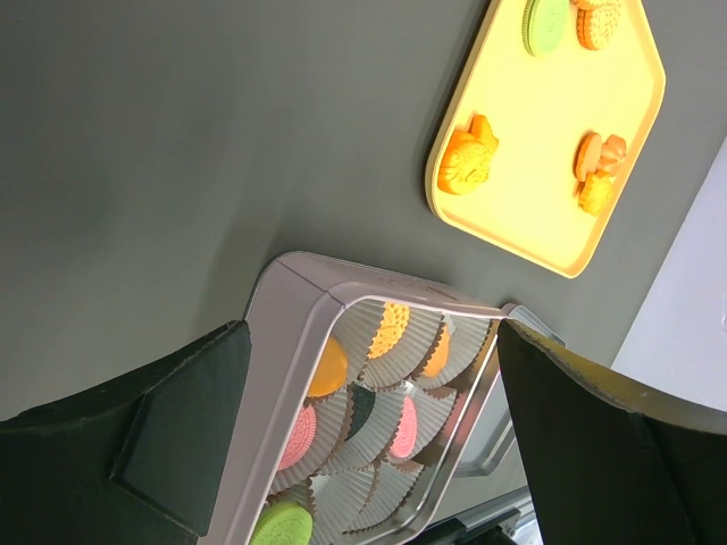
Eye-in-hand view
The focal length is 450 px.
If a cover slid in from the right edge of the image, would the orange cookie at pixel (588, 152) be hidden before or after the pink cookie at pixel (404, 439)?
before
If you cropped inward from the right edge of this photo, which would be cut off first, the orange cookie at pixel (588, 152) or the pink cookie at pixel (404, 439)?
the orange cookie
